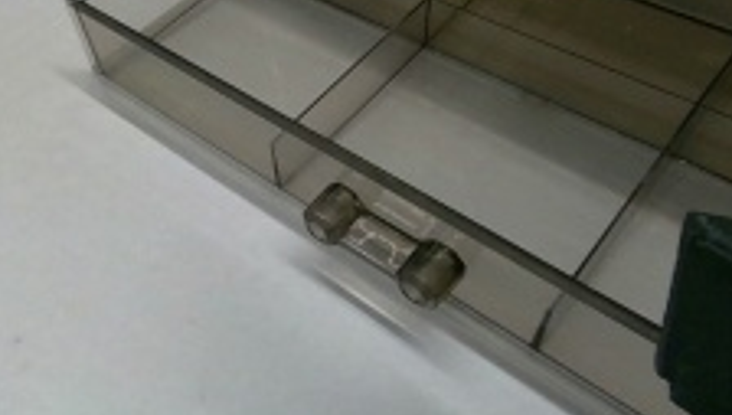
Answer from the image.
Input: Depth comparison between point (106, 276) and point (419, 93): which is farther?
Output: point (419, 93)
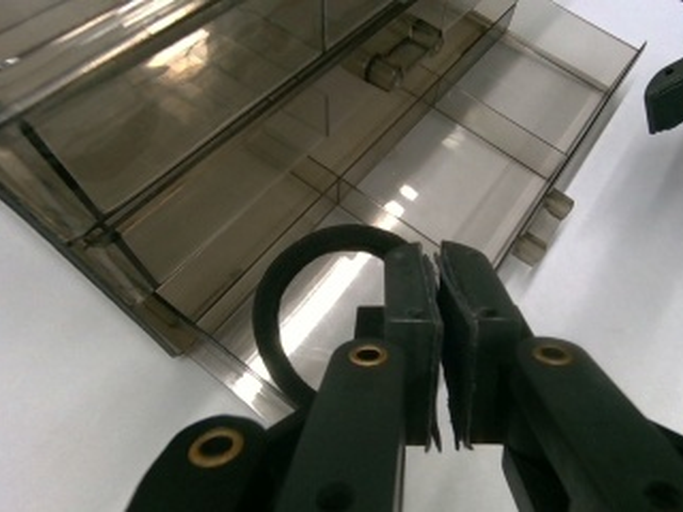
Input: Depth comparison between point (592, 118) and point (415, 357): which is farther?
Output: point (592, 118)
